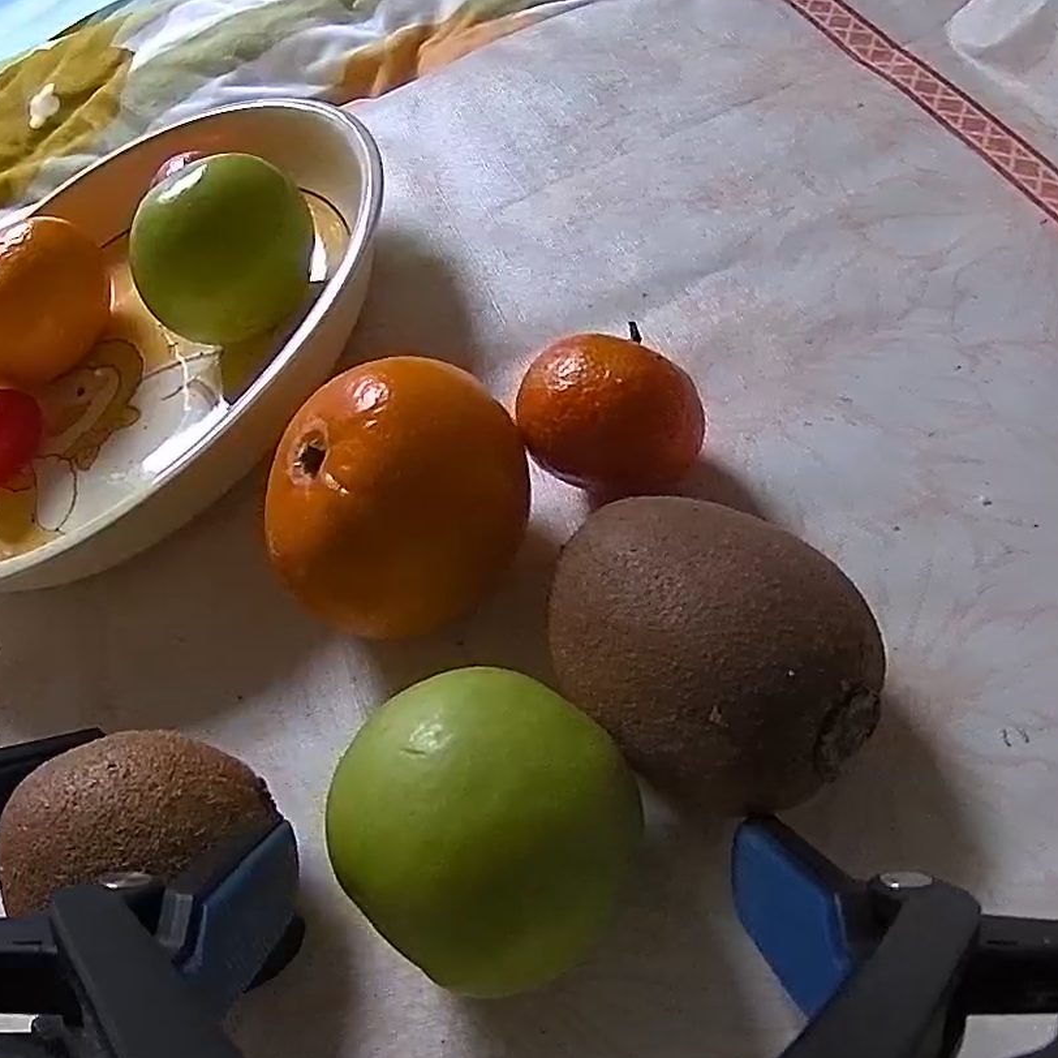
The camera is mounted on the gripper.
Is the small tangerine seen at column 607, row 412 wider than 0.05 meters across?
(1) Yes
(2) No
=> (2) No
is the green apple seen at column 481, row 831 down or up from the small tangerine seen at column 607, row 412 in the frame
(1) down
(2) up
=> (1) down
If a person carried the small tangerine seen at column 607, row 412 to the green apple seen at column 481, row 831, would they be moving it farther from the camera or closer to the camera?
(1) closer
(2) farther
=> (1) closer
